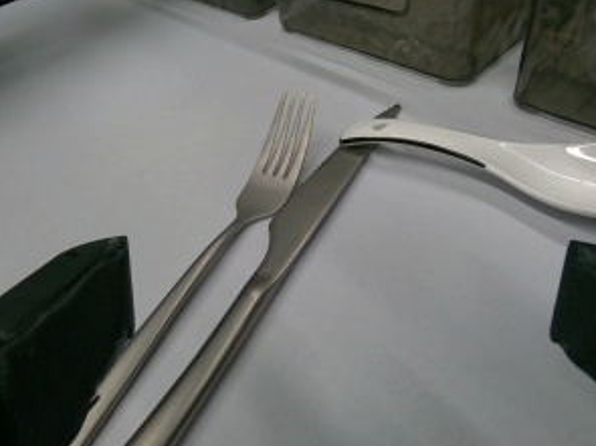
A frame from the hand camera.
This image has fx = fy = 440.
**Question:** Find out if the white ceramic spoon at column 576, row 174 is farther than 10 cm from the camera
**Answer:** Yep

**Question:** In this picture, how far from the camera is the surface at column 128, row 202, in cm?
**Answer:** 21.4

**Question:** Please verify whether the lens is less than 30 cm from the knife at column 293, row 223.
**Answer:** Yep

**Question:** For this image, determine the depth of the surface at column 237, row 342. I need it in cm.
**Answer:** 15.1

